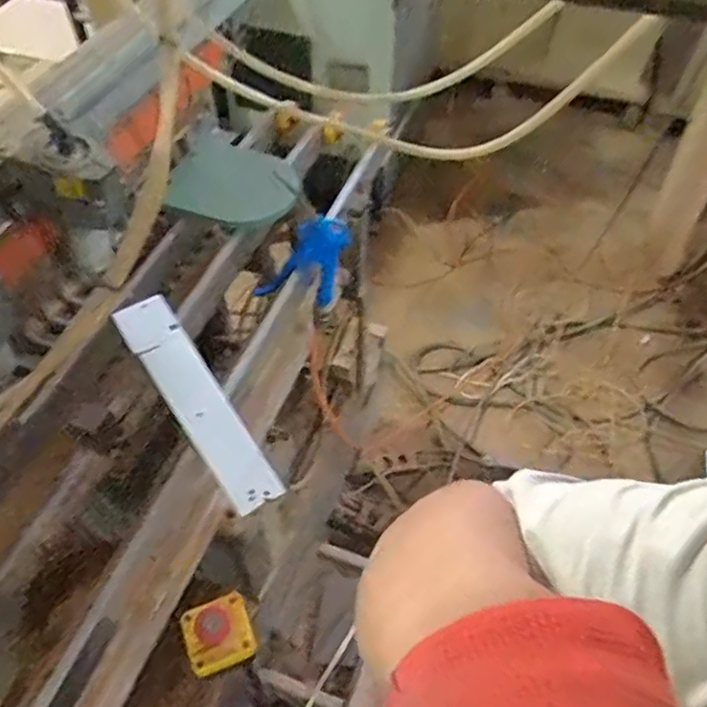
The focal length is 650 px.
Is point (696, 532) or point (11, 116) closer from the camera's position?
point (696, 532)

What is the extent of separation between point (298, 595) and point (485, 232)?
135.1 centimetres

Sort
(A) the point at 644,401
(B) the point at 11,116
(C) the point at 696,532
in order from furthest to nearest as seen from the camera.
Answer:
(A) the point at 644,401
(B) the point at 11,116
(C) the point at 696,532

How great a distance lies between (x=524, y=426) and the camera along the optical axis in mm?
1688

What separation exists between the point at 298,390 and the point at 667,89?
1.439 m

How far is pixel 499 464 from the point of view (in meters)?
1.608

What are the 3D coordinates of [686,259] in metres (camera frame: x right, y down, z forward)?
(0.931, -0.264, 1.814)

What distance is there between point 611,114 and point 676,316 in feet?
2.271

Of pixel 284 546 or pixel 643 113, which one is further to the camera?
pixel 643 113

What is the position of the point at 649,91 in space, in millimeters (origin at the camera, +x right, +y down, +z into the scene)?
(846, -747, 1850)

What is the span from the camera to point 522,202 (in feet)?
6.934

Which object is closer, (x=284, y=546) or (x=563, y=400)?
(x=284, y=546)

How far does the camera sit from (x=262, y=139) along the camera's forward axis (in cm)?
94.0

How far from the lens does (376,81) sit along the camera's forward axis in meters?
1.931

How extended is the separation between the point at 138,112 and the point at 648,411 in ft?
4.752

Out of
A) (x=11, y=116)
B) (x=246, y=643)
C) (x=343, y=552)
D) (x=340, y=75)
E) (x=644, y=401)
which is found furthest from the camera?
(x=340, y=75)

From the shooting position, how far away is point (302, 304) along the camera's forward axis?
86.6 centimetres

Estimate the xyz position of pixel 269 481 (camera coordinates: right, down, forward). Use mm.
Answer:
(-76, 116, 588)

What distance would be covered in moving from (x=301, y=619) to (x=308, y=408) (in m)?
0.391

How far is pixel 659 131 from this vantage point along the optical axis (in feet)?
6.542

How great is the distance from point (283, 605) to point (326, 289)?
646 mm

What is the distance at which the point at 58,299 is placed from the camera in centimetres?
71.6

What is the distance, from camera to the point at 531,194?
2.219m
